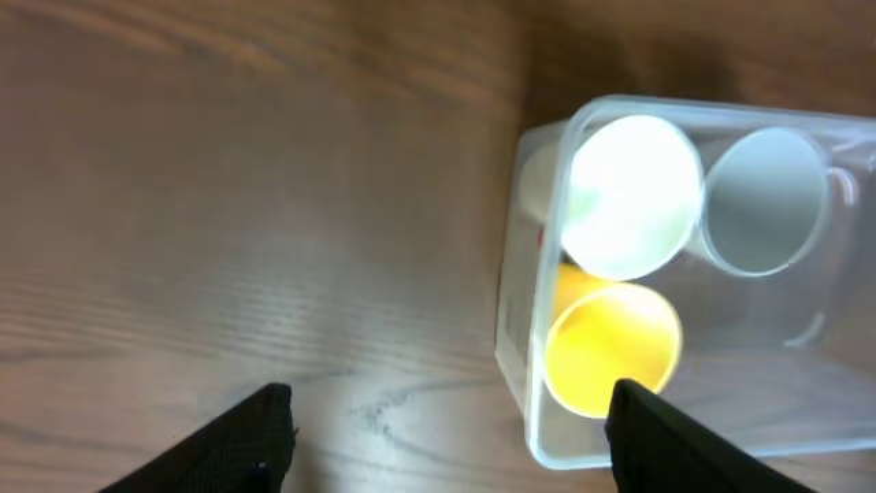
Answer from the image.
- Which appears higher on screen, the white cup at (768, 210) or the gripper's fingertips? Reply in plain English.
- In the frame, the white cup at (768, 210) appears higher than the gripper's fingertips.
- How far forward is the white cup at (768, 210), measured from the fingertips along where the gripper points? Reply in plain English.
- Something like 14.5 cm.
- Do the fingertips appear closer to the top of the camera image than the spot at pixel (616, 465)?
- Yes.
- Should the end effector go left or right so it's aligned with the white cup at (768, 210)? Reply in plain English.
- My answer: right.
